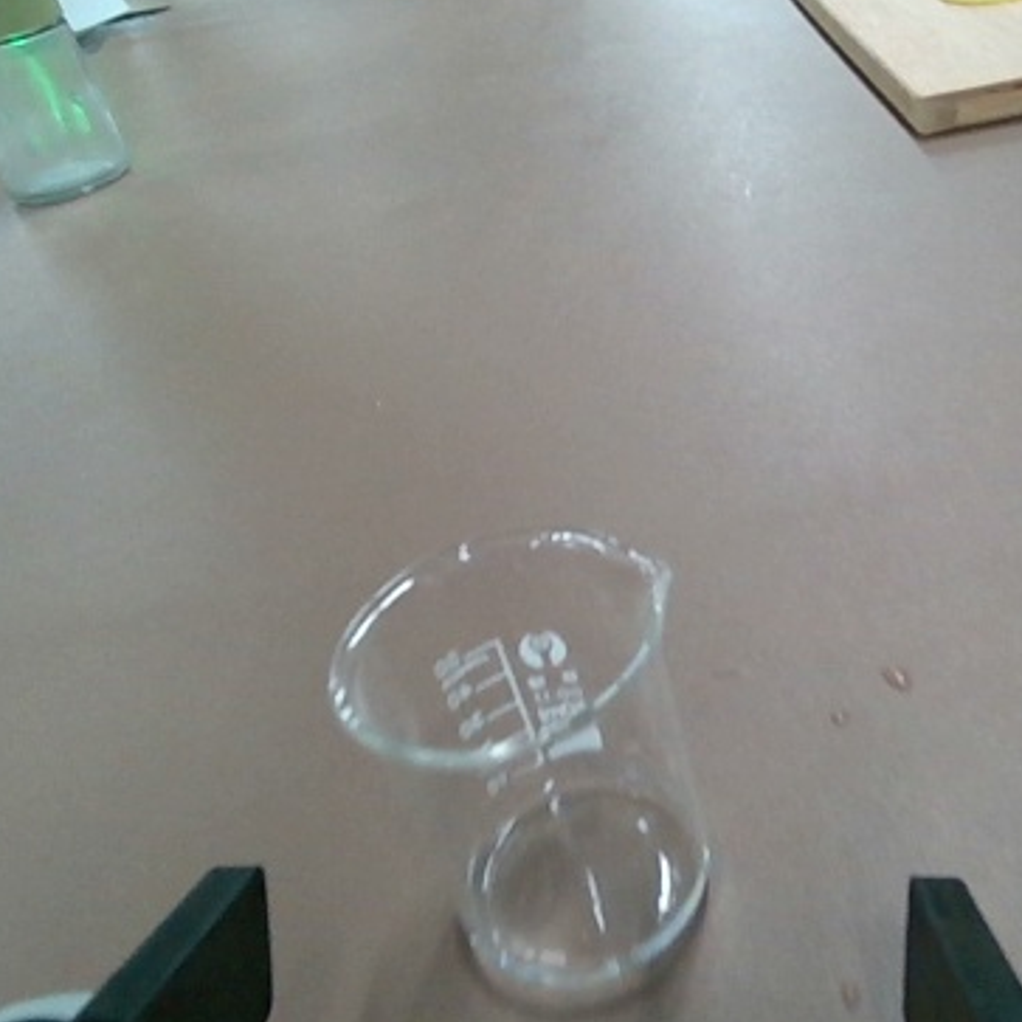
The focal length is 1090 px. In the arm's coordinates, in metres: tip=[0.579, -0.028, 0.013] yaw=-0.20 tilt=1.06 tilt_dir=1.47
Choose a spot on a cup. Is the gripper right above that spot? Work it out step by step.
Cup: pixel (502, 665)
Spot straight below the gripper: (622, 962)
Offset right in the picture ≈ -0.024 m
Offset up in the picture ≈ 0.065 m
Picture right, in the arm's axes = (cos(yaw), sin(yaw)) = (cos(-0.20), sin(-0.20)) = (0.980, -0.199)
Picture up, in the arm's axes = (-sin(yaw), cos(yaw)) = (0.199, 0.980)
Move = offset right * picture right + offset up * picture up = -0.024 * (0.980, -0.199) + 0.065 * (0.199, 0.980) = (-0.011, 0.068) m
Goal = tip + move = (0.579, -0.028) + (-0.011, 0.068) = (0.568, 0.040) m
Distance to move = sqrt((-0.011)^2 + 0.068^2) = 0.069 m
Lined up (within 0.02 m)? 0.069 >= 0.02, so no
